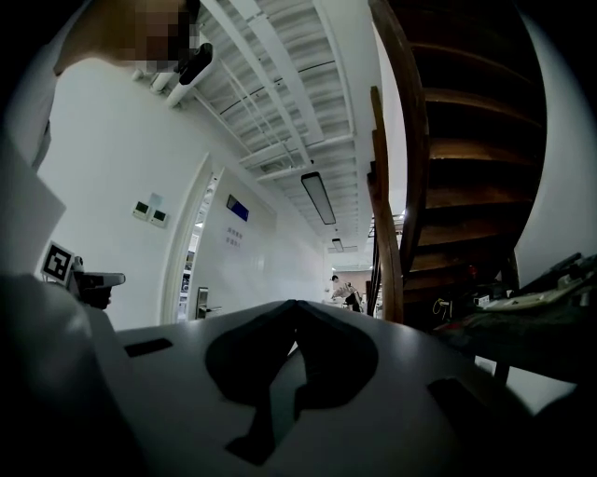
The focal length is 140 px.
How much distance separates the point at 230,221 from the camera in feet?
3.370

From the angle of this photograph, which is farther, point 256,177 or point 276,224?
point 276,224

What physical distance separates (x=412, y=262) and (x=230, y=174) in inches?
60.75

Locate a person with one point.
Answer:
[341, 288]

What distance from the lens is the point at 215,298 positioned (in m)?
0.809

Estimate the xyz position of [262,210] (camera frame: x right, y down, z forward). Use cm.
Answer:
(-36.4, -26.0, 149.5)

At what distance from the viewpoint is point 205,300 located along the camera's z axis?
733 mm

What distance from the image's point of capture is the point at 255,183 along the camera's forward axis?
4.889 ft

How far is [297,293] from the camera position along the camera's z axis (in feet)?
7.189

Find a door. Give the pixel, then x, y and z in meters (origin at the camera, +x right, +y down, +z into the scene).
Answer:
(207, 279), at (-0.554, 0.289, 0.776)

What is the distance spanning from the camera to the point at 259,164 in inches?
51.40

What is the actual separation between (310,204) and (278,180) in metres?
0.756

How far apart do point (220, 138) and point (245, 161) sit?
326 millimetres

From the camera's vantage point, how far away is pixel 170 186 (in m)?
0.675

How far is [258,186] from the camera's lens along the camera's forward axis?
1552mm

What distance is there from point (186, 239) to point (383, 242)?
148.9 centimetres

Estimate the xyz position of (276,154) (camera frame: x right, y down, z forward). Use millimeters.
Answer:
(-177, -729, 1179)

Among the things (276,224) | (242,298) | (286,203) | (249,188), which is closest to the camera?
(242,298)

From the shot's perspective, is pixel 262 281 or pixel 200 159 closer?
pixel 200 159
